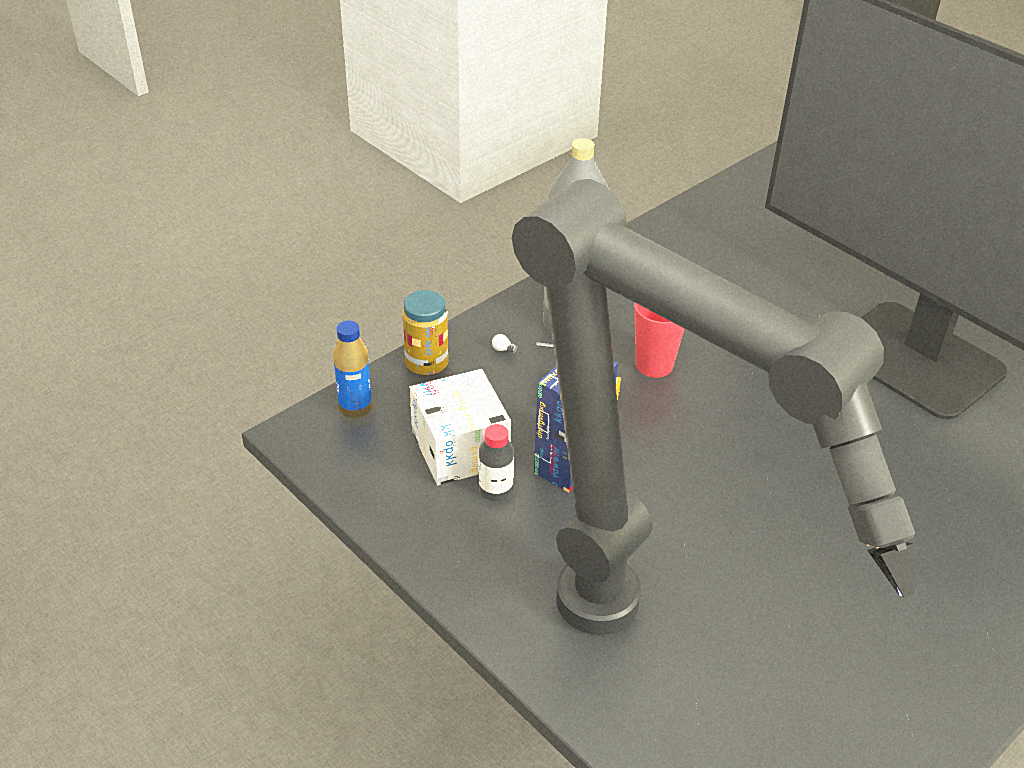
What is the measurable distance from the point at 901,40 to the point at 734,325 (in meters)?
0.675

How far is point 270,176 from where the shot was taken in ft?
11.038

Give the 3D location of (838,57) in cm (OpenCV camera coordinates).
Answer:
(44.7, -44.7, 165.9)

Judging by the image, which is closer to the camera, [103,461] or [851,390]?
[851,390]

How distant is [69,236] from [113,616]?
1.265m

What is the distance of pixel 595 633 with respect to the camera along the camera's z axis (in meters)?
1.423

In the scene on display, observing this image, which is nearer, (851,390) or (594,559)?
(851,390)

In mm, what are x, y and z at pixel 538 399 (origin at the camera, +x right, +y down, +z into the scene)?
(33, 20, 1526)

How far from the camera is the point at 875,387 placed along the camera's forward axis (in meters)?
1.757

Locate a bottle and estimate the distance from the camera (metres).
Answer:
(496, 464), 1.534 metres

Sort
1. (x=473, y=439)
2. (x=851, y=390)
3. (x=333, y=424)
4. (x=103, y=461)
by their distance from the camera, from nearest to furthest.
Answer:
1. (x=851, y=390)
2. (x=473, y=439)
3. (x=333, y=424)
4. (x=103, y=461)

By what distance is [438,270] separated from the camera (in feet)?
10.047

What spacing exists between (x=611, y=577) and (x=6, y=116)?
9.497 feet

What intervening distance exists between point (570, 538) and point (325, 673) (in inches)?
38.68

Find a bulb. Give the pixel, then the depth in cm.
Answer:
(503, 344), 178.4 cm

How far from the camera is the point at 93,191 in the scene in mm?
3295

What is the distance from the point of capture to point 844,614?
145.7 centimetres

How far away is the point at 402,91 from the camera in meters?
3.244

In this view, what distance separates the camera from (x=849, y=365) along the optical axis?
1.096 m
